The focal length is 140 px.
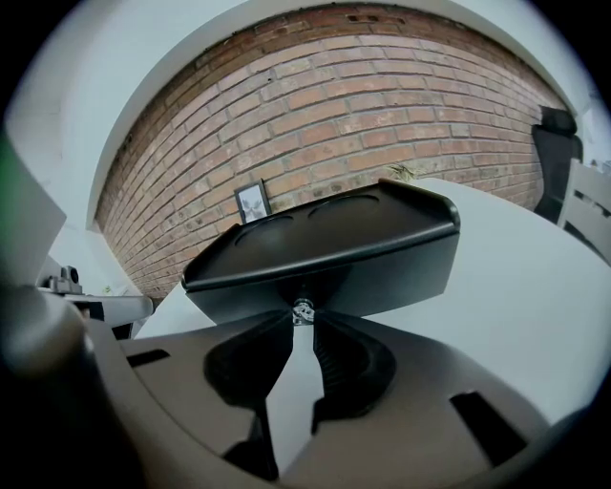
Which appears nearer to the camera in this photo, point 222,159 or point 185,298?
point 185,298

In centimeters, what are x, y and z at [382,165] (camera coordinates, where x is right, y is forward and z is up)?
(23.4, 39.2, 23.6)

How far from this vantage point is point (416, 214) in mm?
92

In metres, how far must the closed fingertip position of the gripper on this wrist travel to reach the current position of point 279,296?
0.020

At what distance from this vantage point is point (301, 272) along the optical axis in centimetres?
10.6

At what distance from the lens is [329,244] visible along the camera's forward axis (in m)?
0.109

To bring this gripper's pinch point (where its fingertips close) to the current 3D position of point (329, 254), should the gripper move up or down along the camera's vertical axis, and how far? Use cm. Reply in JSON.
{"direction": "up", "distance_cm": 4.3}

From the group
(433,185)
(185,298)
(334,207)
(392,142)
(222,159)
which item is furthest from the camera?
(222,159)

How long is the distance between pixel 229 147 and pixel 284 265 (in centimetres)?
49.0

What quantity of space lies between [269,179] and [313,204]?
0.316 m

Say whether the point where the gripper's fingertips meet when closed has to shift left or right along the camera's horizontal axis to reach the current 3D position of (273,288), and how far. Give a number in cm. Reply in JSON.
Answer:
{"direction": "left", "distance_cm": 2.1}

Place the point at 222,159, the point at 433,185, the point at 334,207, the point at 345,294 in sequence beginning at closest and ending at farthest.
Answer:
the point at 345,294 → the point at 334,207 → the point at 433,185 → the point at 222,159

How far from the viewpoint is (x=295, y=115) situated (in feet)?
1.116

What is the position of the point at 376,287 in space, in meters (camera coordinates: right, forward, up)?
(0.055, 0.106, -0.037)

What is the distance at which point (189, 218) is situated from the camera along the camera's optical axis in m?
0.516

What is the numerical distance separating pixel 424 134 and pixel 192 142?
2.602 feet

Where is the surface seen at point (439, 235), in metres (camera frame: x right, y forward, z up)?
(0.084, 0.073, 0.003)

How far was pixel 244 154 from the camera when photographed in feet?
1.310

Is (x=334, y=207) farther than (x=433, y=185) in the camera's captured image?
No

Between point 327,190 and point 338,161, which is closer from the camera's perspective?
point 338,161

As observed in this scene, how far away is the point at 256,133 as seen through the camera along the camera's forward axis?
368mm

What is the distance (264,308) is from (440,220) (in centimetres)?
15.6

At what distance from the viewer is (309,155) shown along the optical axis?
396mm

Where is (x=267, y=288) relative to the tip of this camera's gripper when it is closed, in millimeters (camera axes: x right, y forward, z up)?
(-26, 5, 14)

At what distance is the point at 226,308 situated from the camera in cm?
12.7

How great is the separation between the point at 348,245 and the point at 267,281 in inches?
2.68

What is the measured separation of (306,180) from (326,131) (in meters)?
0.158
